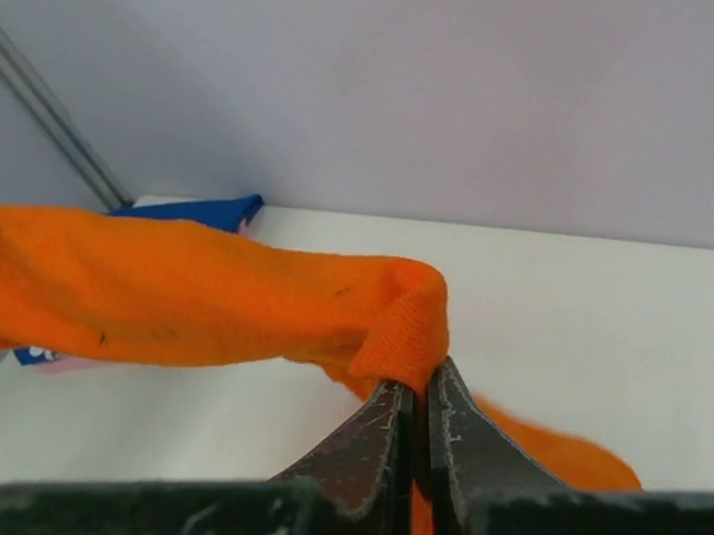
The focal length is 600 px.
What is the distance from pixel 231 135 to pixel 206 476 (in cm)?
41.5

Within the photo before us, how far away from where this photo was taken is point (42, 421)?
28.29 inches

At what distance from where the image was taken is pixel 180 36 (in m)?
0.69

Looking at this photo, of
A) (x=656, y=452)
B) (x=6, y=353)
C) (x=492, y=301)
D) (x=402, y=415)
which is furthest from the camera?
(x=6, y=353)

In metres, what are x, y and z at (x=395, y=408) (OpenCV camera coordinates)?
(0.007, 0.025, 0.104)

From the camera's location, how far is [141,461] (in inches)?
25.29

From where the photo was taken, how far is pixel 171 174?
0.91 metres

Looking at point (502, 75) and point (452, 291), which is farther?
point (452, 291)

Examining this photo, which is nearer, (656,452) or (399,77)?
(656,452)

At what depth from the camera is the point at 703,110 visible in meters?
0.50

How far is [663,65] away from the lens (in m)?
0.48

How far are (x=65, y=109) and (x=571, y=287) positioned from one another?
71.7 cm

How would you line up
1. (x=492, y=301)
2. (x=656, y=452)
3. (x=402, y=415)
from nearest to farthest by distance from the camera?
(x=402, y=415), (x=656, y=452), (x=492, y=301)

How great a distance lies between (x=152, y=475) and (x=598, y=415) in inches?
17.48

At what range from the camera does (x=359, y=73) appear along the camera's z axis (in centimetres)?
62.8

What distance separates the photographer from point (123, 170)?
37.36 inches

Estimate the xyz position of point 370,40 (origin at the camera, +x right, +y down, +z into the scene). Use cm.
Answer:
(1.6, -22.1, 59.1)

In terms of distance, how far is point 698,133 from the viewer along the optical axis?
0.51 metres

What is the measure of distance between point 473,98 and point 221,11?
0.27m

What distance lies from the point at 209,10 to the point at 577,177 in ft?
1.38

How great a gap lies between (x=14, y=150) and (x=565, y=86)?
0.72 m

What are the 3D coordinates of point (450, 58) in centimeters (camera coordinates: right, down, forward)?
(9.1, -20.0, 56.8)

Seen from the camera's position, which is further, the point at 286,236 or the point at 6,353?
the point at 6,353
